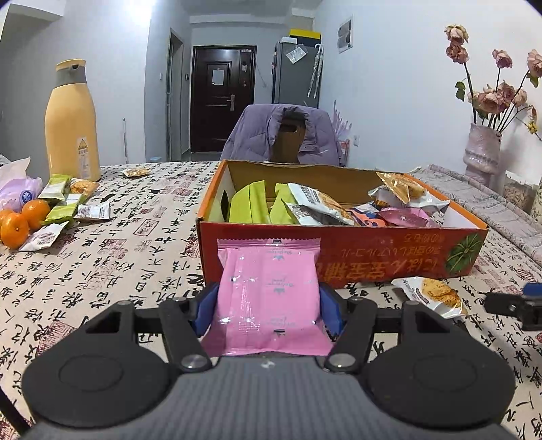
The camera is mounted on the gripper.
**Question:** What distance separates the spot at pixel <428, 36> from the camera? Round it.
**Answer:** Somewhere near 33 in.

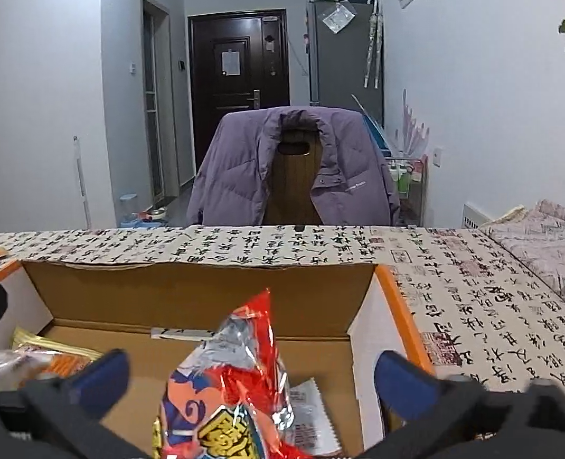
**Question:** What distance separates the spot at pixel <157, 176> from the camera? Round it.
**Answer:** Somewhere near 144 in.

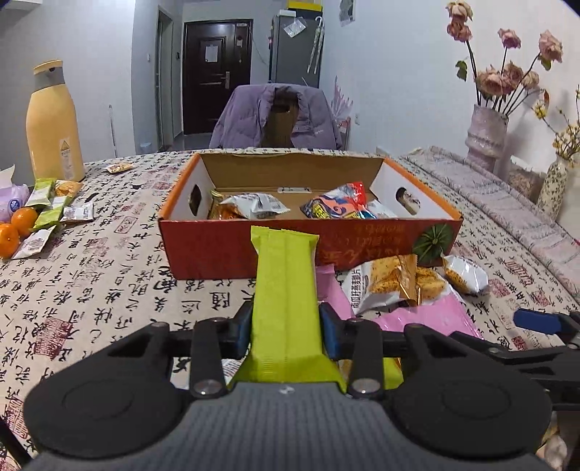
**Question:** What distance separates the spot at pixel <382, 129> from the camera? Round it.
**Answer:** Somewhere near 60 in.

